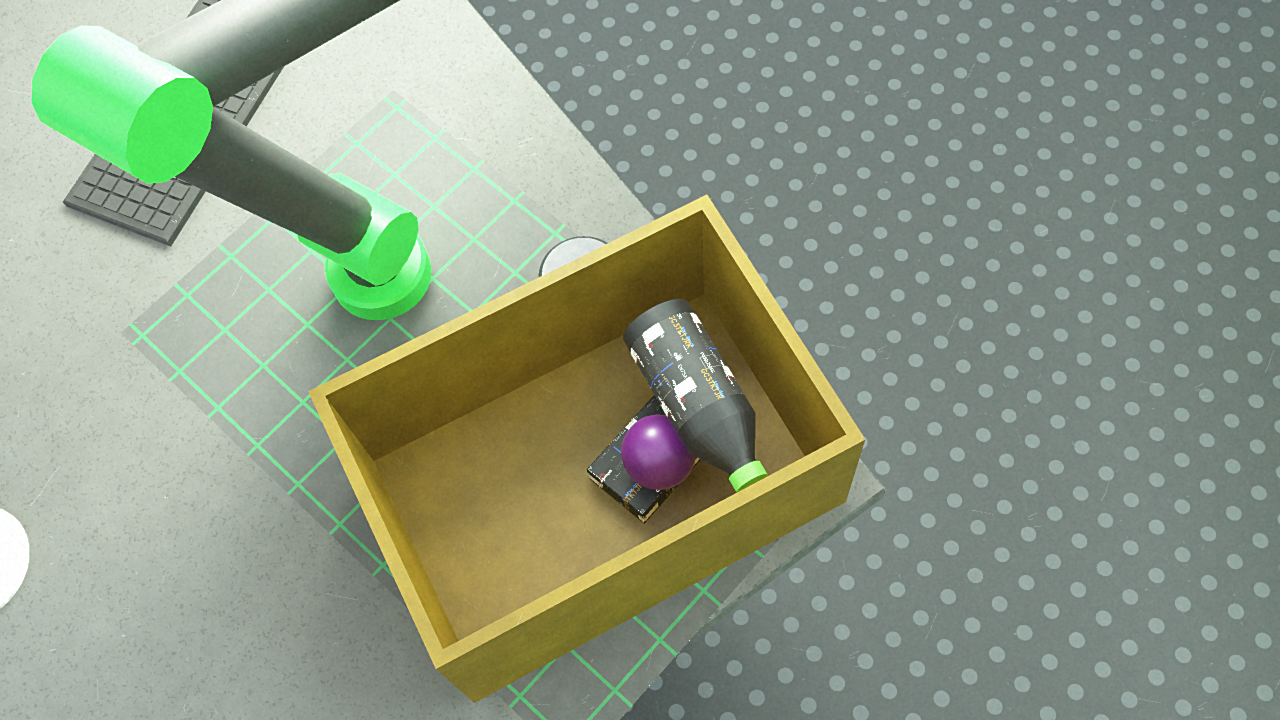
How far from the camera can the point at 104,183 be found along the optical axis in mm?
1354

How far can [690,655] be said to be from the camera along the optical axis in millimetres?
1948

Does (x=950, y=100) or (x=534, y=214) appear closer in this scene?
(x=534, y=214)

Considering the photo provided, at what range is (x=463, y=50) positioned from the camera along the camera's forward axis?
141.8 cm

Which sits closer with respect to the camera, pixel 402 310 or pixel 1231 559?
pixel 402 310

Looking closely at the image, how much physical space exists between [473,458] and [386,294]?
185mm

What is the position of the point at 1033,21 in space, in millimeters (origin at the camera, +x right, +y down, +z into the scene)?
(720, -619, 2369)

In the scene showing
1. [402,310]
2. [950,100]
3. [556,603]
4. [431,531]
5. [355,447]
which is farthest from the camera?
[950,100]

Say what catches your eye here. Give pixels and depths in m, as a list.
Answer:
- bottle (696, 389): 1.091 m

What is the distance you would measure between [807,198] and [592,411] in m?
1.115

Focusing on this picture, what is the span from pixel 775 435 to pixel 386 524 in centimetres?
38.0

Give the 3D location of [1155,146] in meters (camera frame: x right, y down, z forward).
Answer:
(0.896, -0.371, 2.252)

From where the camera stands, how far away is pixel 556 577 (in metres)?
1.176

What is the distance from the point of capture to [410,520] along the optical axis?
1205 millimetres

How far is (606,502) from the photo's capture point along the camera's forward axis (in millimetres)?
1201

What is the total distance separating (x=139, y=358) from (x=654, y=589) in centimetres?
57.6

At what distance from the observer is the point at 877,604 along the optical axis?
196.3cm

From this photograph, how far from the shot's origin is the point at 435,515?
3.955 feet
